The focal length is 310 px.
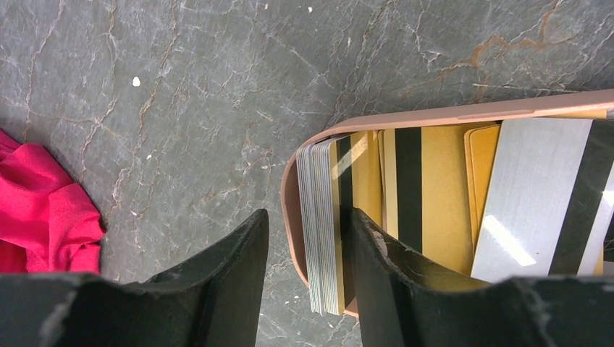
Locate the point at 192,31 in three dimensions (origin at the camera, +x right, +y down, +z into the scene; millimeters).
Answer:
(-74, -89, 193)

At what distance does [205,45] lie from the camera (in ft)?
0.633

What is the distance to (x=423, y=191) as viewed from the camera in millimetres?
159

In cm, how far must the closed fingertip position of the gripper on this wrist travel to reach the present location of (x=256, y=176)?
7.3

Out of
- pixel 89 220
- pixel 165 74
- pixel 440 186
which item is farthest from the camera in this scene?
pixel 89 220

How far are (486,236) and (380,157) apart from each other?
6.3 centimetres

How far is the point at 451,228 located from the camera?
6.21 inches

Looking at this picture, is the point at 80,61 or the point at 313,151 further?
the point at 80,61

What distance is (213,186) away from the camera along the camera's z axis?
0.226 meters

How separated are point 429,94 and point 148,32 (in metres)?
0.181

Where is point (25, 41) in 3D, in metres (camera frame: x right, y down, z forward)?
(-0.225, -0.105, 0.244)

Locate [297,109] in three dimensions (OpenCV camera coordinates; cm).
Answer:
(-0.9, -3.9, 18.6)

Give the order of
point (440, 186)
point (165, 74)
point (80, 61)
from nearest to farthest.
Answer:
point (440, 186), point (165, 74), point (80, 61)

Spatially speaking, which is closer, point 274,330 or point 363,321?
point 363,321

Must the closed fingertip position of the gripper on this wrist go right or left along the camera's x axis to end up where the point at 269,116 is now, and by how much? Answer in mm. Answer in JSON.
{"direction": "left", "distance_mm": 24}

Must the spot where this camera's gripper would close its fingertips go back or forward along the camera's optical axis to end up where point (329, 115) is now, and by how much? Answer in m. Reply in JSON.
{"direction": "forward", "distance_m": 0.032}

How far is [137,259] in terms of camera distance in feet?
0.927

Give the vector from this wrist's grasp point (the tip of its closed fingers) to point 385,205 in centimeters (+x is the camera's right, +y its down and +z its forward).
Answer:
(4.2, -0.1, 2.3)

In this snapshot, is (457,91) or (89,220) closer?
(457,91)

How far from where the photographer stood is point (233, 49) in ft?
0.617

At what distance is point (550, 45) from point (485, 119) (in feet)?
0.192

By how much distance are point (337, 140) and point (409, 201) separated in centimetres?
6.0

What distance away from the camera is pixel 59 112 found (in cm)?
25.7

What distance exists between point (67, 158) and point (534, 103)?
336 millimetres

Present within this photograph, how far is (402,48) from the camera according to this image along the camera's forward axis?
0.515 feet

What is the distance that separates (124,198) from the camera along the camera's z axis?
0.263 metres

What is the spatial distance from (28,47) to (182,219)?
0.182 metres
